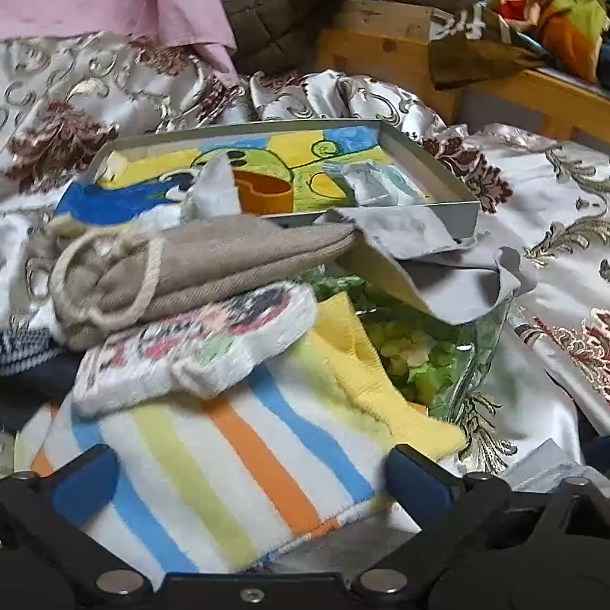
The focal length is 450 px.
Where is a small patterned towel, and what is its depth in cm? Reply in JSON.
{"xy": [188, 345], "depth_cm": 15.8}
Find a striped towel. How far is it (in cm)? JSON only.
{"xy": [224, 470], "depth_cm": 14.8}
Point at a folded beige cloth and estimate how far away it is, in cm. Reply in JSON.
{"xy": [198, 266], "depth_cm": 18.4}
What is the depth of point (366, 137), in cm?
52.2
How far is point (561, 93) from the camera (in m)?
0.420
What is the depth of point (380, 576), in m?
0.061
